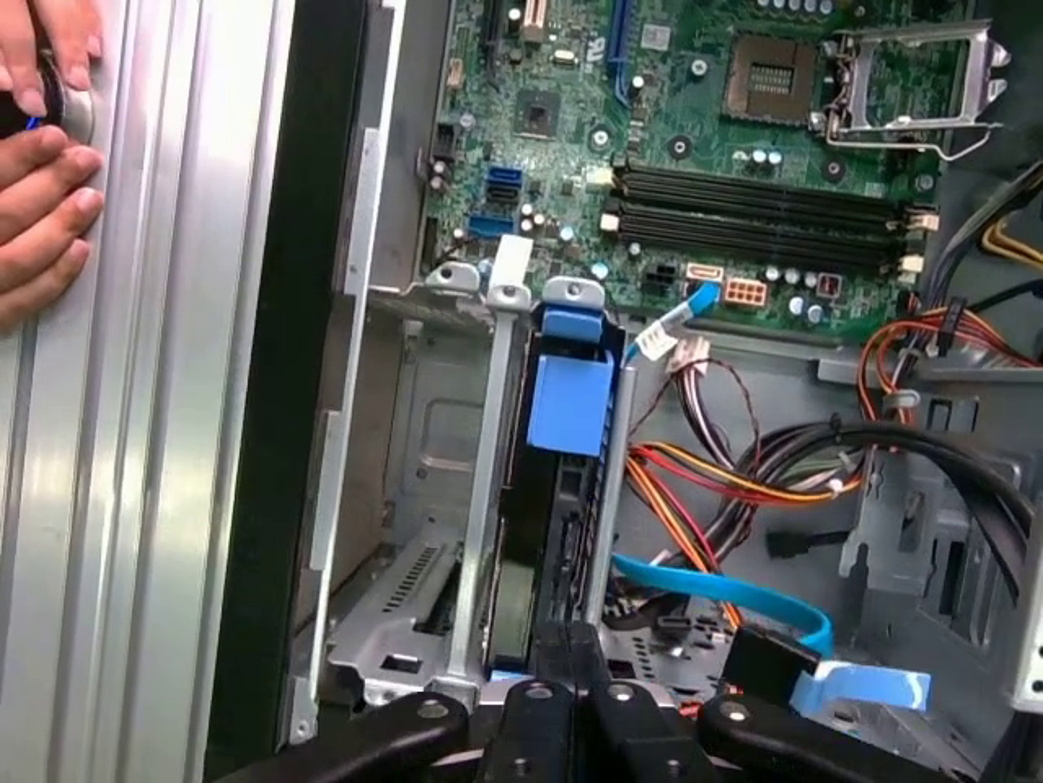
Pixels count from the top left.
(1) Check whether the width of the small chip at [538, 110] is under 41 millimetres.
[a] Yes
[b] No
Solution: a
(2) Range to the small chip at [538, 110]?
[a] 593 millimetres
[b] 1121 millimetres
[c] 314 millimetres
Solution: c
